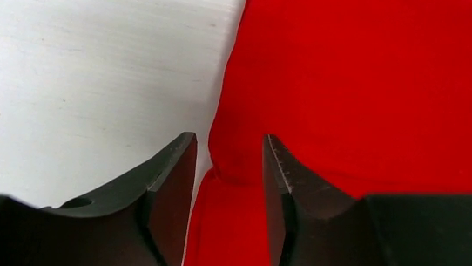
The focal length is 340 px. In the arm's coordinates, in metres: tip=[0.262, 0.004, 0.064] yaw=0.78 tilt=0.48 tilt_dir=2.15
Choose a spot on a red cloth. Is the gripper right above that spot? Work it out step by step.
Red cloth: at (388, 81)
Where the gripper would land: (221, 92)
Gap right in the picture ≈ 0.100 m
Gap up in the picture ≈ 0.003 m
Picture right, in the arm's axes = (cos(yaw), sin(yaw)) = (cos(0.78), sin(0.78)) = (0.711, 0.703)
Picture up, in the arm's axes = (-sin(yaw), cos(yaw)) = (-0.703, 0.711)
Move = gap right × picture right + gap up × picture up = 0.100 × (0.711, 0.703) + 0.003 × (-0.703, 0.711) = (0.069, 0.072) m
New position = tip + move = (0.262, 0.004) + (0.069, 0.072) = (0.331, 0.076) m
Distance to move = √(0.069² + 0.072²) = 0.100 m
Lined up (within 0.02 m)? 0.100 ≥ 0.02, so no
